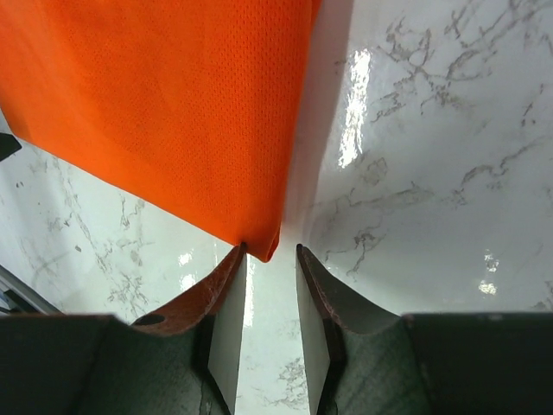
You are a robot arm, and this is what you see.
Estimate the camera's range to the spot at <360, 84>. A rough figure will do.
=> 11 centimetres
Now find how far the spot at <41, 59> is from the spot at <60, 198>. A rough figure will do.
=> 14 centimetres
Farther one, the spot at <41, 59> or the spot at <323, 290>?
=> the spot at <41, 59>
